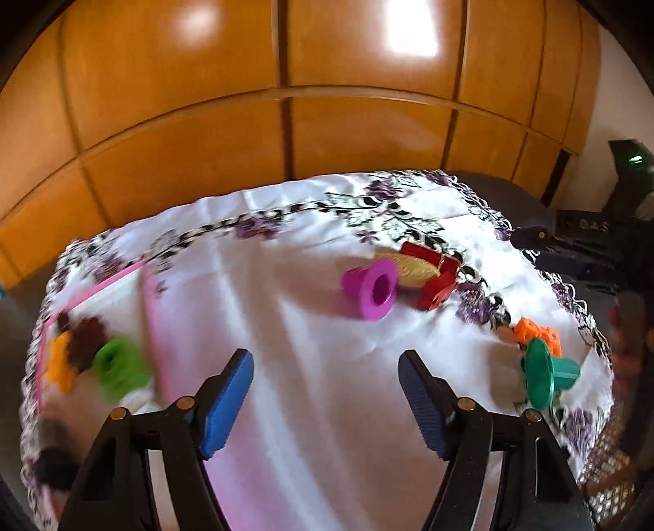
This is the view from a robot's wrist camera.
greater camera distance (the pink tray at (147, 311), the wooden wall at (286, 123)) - The wooden wall
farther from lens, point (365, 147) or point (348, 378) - Point (365, 147)
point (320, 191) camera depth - 37.3 cm
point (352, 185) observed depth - 38.9 cm
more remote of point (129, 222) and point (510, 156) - Point (510, 156)
